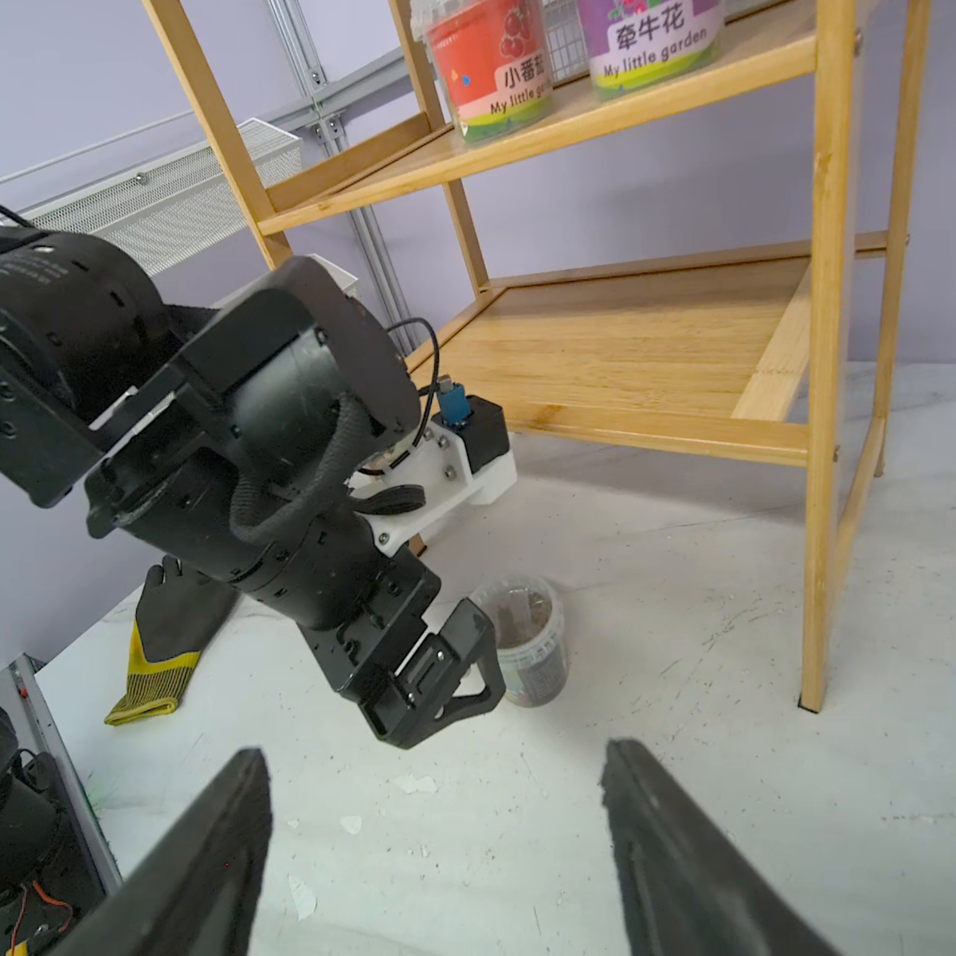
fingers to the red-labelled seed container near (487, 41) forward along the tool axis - 25.9 centimetres.
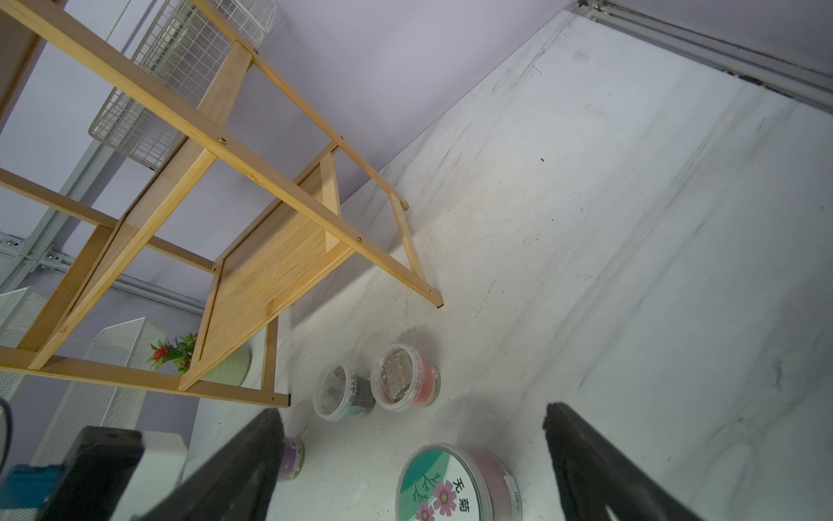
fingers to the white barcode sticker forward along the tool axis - 9.6 centimetres.
